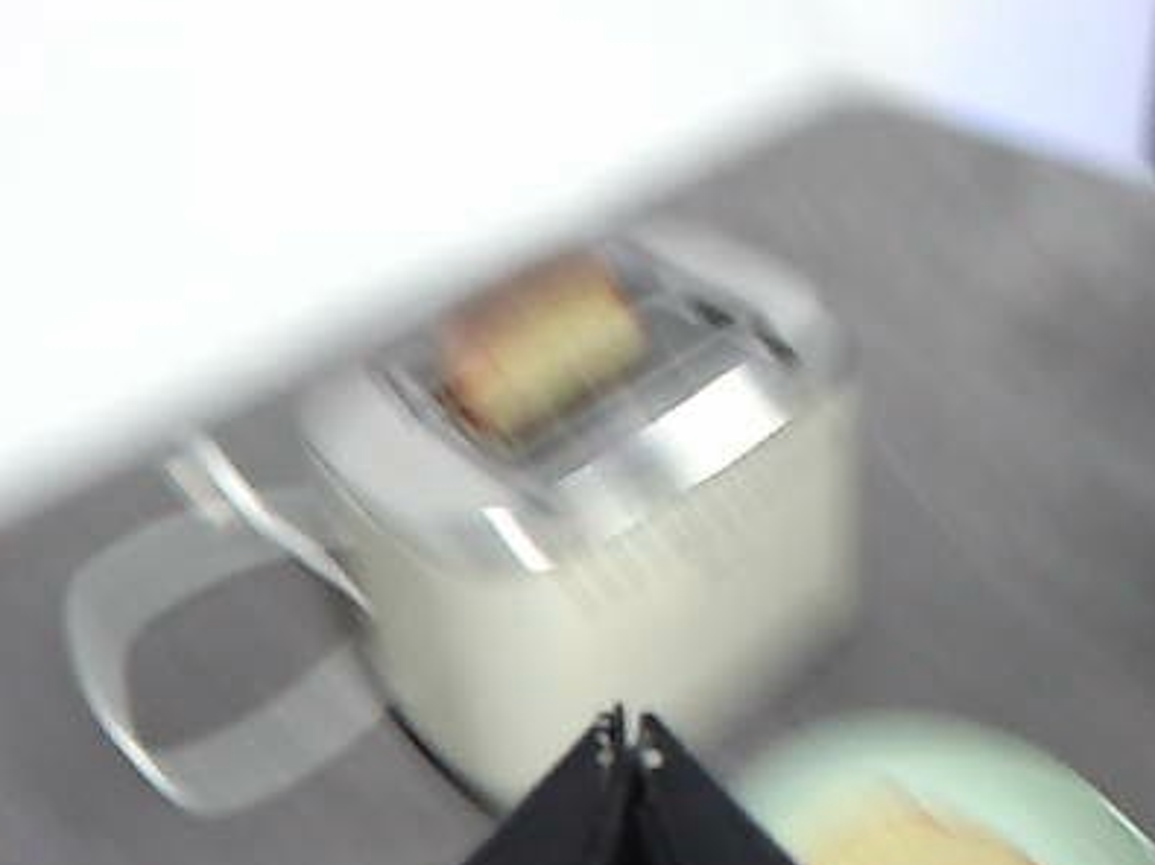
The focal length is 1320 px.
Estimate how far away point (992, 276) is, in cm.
100.6
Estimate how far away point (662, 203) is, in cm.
114.8
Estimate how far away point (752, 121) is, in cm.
125.2
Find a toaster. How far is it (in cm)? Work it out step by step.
Pixel: (653, 547)
Endpoints: (356, 586), (855, 427)
Apparent size = √((855 − 356)² + (586 − 427)²) = 524 px
Actual size ≈ 25.3 cm
Distance = focal length × actual size ÷ apparent size = 1320 × 25.3 ÷ 524 = 63.7 cm
